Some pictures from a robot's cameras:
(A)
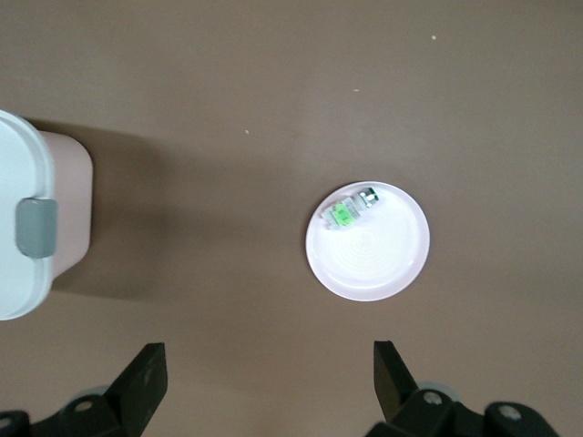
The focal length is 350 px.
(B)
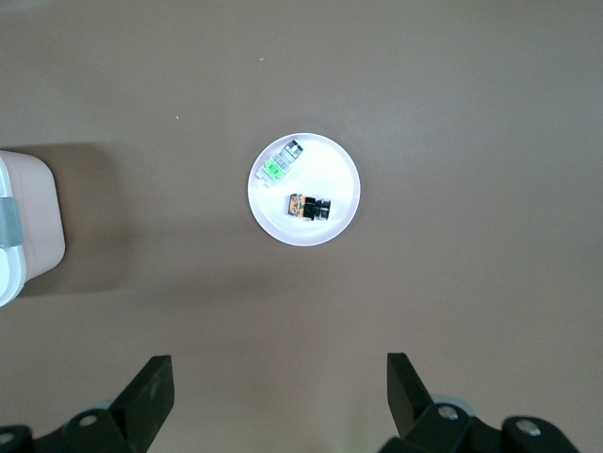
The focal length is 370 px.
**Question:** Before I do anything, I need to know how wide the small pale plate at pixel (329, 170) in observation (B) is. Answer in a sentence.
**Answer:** The real-world width of the small pale plate at pixel (329, 170) in observation (B) is close to 7.3 inches.

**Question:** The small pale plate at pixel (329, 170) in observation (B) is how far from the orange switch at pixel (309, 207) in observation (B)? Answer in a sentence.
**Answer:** The distance of the orange switch at pixel (309, 207) in observation (B) from the small pale plate at pixel (329, 170) in observation (B) is about 2.9 inches.

